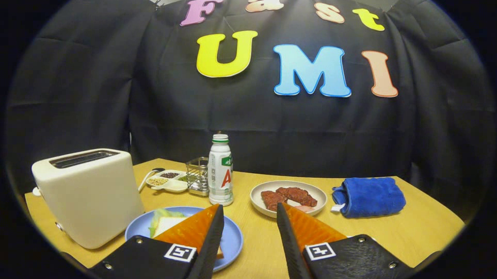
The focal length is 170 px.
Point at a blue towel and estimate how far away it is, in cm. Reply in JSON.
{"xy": [372, 195], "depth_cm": 30.7}
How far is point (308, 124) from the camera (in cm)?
70.6
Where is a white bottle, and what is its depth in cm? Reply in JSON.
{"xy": [221, 164], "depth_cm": 39.3}
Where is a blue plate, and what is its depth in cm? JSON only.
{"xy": [138, 226], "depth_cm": 20.3}
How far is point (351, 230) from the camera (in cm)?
25.8
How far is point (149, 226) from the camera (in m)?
0.217
